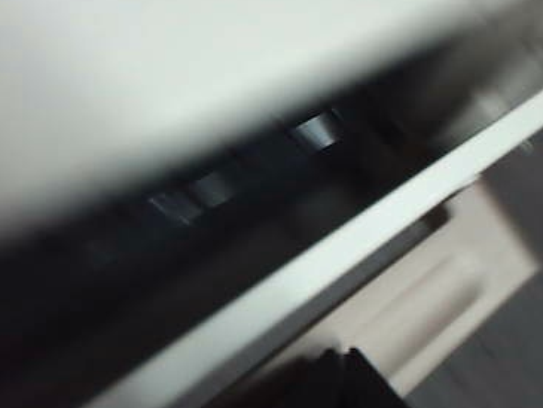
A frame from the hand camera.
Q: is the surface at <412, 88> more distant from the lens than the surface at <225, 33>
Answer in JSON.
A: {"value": true}
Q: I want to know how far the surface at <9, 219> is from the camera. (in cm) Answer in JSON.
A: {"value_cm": 10.8}
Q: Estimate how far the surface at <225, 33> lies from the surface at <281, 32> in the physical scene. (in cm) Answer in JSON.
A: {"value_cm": 1.1}
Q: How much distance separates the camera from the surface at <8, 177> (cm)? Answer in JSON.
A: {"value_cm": 10.7}
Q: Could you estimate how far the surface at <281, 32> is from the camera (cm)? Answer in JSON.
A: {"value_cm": 13.1}
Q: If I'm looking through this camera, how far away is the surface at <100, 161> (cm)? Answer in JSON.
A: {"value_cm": 11.4}
